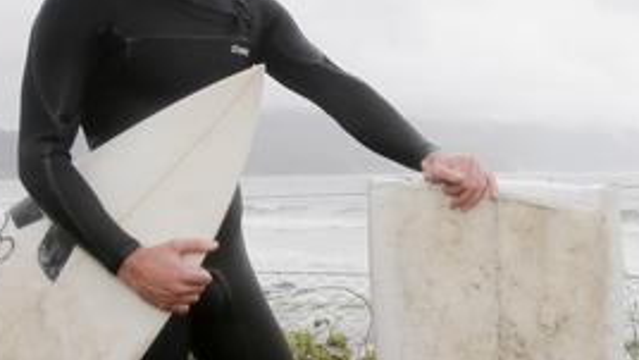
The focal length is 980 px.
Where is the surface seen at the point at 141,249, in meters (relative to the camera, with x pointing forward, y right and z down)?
(1.92, -0.33, 0.13)

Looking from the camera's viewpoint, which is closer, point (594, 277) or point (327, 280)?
point (594, 277)

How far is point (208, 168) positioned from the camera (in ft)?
7.06

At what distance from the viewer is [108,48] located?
2.07 m

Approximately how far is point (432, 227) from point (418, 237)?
38 mm

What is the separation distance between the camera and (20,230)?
7.37 feet

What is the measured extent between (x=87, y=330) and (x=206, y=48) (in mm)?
631

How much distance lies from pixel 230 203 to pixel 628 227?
18.4 m

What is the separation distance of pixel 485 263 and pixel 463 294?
81mm

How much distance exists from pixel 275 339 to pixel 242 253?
8.6 inches

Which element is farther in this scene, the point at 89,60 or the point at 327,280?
the point at 327,280

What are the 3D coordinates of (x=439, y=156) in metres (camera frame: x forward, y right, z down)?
(2.05, 0.25, -0.05)

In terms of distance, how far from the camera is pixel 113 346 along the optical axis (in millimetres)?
1963

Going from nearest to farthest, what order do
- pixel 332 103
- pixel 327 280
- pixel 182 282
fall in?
1. pixel 182 282
2. pixel 332 103
3. pixel 327 280

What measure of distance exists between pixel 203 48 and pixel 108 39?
0.65 ft

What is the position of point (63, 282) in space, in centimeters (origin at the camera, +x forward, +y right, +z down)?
(211, -53, 21)

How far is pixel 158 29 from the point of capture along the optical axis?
2085 millimetres

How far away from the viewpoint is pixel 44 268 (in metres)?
2.14

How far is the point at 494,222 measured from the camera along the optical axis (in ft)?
6.84

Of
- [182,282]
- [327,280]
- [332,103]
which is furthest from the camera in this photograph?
[327,280]

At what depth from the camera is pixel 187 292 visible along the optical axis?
1.86 m

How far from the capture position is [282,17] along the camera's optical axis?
232 cm
